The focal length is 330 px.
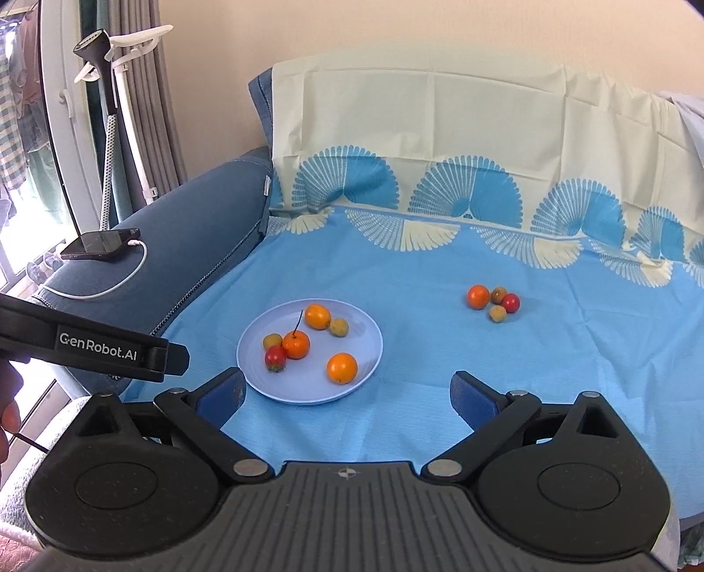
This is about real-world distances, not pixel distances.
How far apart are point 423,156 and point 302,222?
0.307m

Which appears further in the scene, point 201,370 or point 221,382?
point 201,370

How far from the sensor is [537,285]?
1.691 ft

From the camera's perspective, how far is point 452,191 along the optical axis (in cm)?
67.5

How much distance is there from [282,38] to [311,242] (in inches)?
23.89

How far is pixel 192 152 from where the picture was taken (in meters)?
0.978

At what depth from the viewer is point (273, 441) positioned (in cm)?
32.1

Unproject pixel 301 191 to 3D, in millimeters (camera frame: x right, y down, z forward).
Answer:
(-111, -240, 731)

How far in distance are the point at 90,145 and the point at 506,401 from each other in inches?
47.30

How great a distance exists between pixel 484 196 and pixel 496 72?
28.7 centimetres

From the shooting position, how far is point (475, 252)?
0.606m

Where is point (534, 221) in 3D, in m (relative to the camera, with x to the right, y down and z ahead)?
(0.418, -0.169, 0.647)

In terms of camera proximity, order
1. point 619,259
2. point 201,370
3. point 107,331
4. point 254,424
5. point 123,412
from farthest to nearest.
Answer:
point 619,259
point 201,370
point 254,424
point 107,331
point 123,412

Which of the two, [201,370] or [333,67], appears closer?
[201,370]

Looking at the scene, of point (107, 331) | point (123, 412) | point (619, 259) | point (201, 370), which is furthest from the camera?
point (619, 259)

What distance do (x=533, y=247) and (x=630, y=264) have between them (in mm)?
254

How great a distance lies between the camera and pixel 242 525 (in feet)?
0.134

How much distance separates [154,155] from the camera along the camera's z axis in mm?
855

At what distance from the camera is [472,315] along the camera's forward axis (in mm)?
474

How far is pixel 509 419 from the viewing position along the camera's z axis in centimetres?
7.4

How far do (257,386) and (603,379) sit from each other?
45.2cm

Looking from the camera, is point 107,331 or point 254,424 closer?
point 107,331

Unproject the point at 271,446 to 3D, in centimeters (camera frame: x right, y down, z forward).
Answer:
(-8.2, 15.9, 31.6)
